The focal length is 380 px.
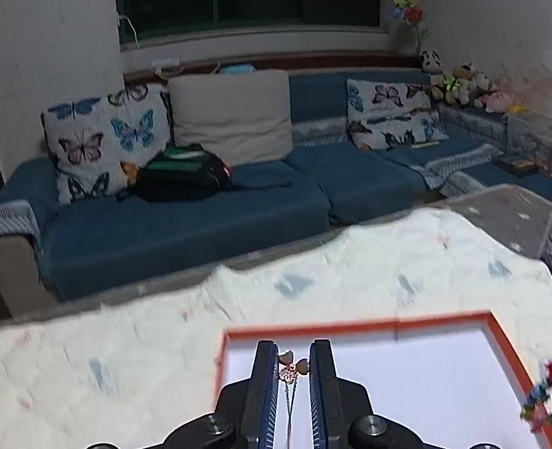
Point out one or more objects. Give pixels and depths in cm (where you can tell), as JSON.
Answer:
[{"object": "shallow orange-rimmed white tray", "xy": [498, 335], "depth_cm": 34.9}, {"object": "thin rose-gold pendant chain", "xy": [289, 414]}]

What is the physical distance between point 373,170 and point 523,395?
4.869ft

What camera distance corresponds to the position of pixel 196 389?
13.46 inches

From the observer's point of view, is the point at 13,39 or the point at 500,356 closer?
the point at 500,356

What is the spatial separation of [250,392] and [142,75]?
2.152 m

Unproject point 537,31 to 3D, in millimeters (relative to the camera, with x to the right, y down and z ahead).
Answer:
(1439, -1129, 1541)

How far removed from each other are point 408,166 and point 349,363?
152.3 centimetres

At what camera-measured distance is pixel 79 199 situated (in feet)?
5.067

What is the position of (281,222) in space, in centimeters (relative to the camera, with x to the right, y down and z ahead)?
(2.1, -0.9, 137.8)

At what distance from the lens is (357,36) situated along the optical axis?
2.669m

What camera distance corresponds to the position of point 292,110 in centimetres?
199.4

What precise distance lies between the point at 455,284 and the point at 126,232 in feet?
3.741

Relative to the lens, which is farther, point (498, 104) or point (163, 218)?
point (498, 104)

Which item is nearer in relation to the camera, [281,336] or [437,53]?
[281,336]

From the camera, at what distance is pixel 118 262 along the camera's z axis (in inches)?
46.79

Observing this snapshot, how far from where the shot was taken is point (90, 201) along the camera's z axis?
1535 mm

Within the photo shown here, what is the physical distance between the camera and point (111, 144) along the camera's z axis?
62.17 inches

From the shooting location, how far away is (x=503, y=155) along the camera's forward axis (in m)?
1.720
